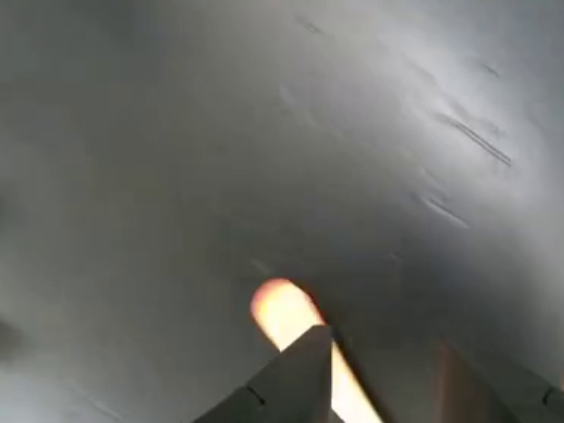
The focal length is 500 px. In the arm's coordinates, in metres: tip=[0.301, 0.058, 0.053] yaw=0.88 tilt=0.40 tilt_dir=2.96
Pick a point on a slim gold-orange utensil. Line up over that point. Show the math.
Slim gold-orange utensil: pixel (367, 419)
Where the gripper would land: (401, 312)
Gap right in the picture ≈ -0.011 m
Gap up in the picture ≈ -0.038 m
Picture right, in the arm's axes = (cos(yaw), sin(yaw)) = (cos(0.88), sin(0.88)) = (0.637, 0.771)
Picture up, in the arm's axes = (-sin(yaw), cos(yaw)) = (-0.771, 0.637)
Move = gap right × picture right + gap up × picture up = -0.011 × (0.637, 0.771) + (-0.038) × (-0.771, 0.637) = (0.022, -0.033) m
Goal = tip + move = (0.301, 0.058) + (0.022, -0.033) = (0.323, 0.025) m
Length of the move = √(0.022² + (-0.033)²) = 0.040 m
Lined up to begin with (within 0.02 m)? 0.040 ≥ 0.02, so no
